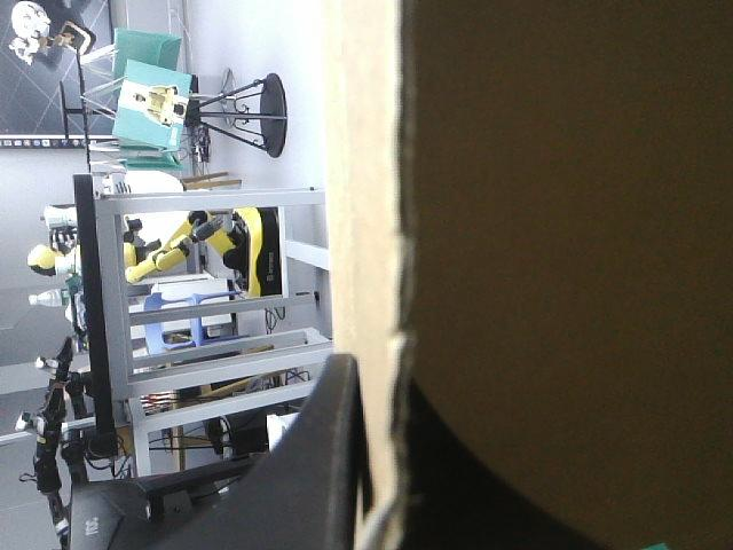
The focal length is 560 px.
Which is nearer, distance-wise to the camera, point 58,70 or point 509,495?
point 509,495

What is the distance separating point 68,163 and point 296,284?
7.619ft

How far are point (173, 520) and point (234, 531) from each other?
1693 mm

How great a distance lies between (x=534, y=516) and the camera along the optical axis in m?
0.064

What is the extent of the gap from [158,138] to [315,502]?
368.2 cm

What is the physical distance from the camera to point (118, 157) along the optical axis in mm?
3612

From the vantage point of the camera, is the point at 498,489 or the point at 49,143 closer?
the point at 498,489

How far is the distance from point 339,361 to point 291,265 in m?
3.225

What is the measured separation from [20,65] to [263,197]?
3345mm

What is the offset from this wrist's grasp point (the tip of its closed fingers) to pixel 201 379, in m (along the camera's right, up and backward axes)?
(-0.517, -0.395, -1.704)

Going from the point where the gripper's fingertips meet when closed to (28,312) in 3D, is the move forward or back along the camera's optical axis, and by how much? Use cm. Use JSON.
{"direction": "forward", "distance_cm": 404.2}

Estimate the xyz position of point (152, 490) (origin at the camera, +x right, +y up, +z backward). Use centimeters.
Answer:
(-56.2, -65.7, -153.8)

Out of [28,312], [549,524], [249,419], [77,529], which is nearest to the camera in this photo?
[549,524]

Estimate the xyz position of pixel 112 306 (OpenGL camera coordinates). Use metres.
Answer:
(-0.749, -0.180, -1.717)

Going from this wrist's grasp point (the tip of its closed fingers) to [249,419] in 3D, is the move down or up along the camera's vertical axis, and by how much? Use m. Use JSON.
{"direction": "down", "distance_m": 0.758}

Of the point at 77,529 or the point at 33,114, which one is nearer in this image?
the point at 77,529

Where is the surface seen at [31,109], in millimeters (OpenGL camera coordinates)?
(-2506, 1045, -4344)

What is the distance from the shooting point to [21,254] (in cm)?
420.7

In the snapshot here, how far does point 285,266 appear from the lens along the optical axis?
3227 millimetres

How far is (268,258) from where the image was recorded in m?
3.308

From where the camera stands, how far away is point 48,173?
4323 millimetres

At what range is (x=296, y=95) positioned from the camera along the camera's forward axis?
3.123 meters

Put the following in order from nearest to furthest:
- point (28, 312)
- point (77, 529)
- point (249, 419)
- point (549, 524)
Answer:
point (549, 524) → point (77, 529) → point (249, 419) → point (28, 312)

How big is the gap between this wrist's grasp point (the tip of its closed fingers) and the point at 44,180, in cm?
485.4

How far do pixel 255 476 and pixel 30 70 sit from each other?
511.7cm

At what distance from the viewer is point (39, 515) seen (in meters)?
3.132

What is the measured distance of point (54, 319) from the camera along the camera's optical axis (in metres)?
4.202
